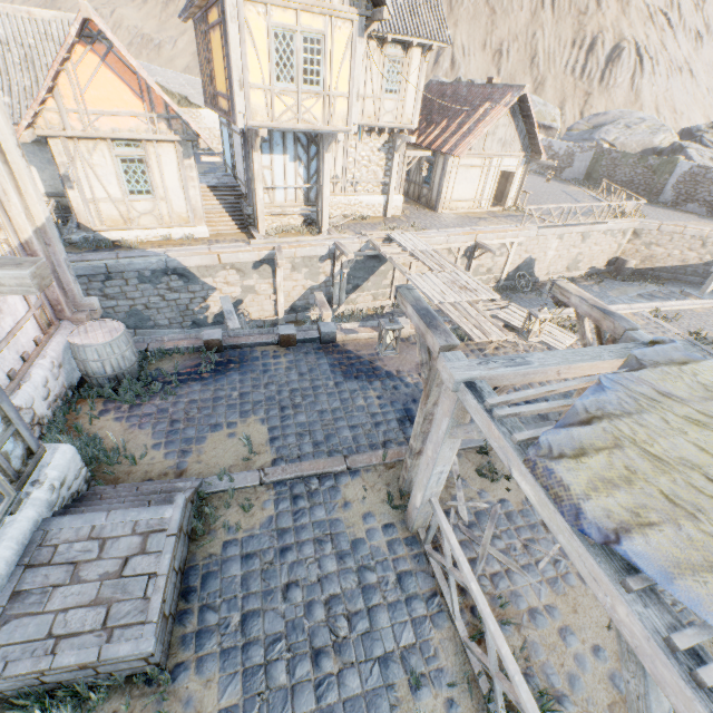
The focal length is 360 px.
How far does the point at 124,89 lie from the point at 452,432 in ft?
45.6

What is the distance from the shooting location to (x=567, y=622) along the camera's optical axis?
4551 millimetres

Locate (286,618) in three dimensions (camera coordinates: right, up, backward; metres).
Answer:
(-0.84, -3.18, -4.32)

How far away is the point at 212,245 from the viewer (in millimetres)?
13391

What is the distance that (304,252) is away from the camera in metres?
14.3

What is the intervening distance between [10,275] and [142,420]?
466 cm

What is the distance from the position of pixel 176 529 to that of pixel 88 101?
13.0 m

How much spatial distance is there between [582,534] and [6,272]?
433 centimetres

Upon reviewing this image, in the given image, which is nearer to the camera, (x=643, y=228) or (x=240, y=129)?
(x=240, y=129)

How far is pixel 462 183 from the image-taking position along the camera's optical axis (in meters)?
19.9

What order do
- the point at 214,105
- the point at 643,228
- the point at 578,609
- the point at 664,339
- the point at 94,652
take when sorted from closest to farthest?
the point at 94,652
the point at 664,339
the point at 578,609
the point at 214,105
the point at 643,228

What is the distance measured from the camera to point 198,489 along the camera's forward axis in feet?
18.1

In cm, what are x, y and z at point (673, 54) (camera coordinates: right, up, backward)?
(4784, 4566, -5381)

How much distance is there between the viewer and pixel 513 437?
9.66ft

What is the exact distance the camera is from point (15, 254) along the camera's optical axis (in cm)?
599

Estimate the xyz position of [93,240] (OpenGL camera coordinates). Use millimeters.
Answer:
(-9256, 4090, -12523)

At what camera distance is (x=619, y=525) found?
2.29 m

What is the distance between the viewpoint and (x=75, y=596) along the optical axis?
3705 millimetres

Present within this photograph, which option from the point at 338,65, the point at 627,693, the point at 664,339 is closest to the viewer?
the point at 627,693

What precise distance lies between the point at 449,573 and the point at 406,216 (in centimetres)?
1795

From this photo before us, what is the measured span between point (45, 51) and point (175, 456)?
1553cm

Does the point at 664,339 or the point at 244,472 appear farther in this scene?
the point at 244,472

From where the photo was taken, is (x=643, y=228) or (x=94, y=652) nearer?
(x=94, y=652)
